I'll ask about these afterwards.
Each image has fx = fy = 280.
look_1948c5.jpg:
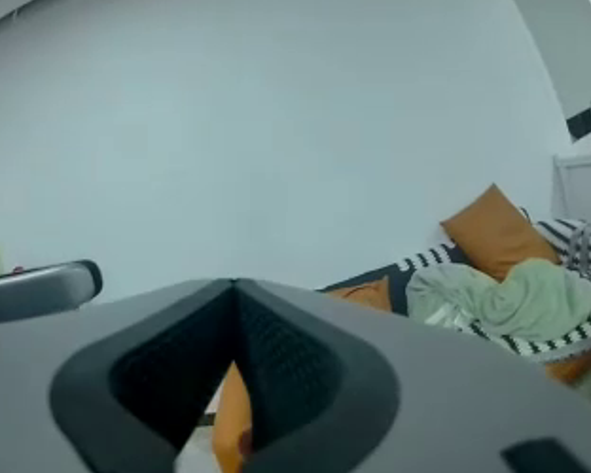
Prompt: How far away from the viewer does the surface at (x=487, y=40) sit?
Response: The depth is 1.31 m.

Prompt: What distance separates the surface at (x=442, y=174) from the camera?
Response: The depth is 1.40 m.

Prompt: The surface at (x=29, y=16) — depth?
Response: Depth: 0.97 m.

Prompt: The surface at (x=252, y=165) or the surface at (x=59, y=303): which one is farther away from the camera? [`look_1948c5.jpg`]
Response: The surface at (x=252, y=165), I'd say.

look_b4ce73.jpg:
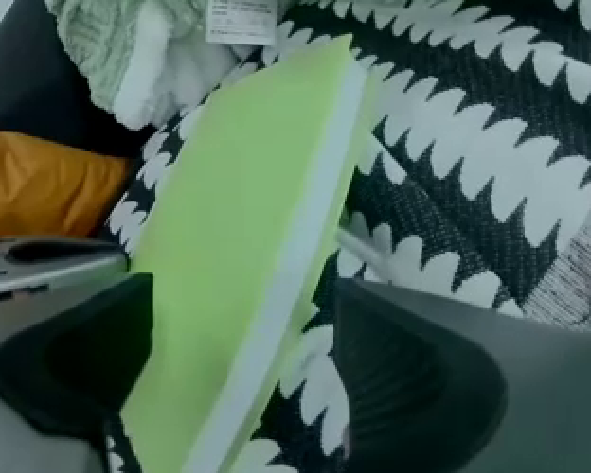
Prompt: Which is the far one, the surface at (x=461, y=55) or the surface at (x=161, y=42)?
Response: The surface at (x=161, y=42) is further away.

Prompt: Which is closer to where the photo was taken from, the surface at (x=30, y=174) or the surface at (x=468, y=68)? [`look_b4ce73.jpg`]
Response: The surface at (x=468, y=68), by the look of it.

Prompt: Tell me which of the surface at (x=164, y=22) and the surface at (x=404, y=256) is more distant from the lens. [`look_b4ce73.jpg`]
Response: Looks like the surface at (x=164, y=22).

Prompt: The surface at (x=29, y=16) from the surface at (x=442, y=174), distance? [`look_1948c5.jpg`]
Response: That's roughly 2.72 m.

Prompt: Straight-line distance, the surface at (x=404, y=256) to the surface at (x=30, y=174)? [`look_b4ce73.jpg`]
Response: ~0.34 m

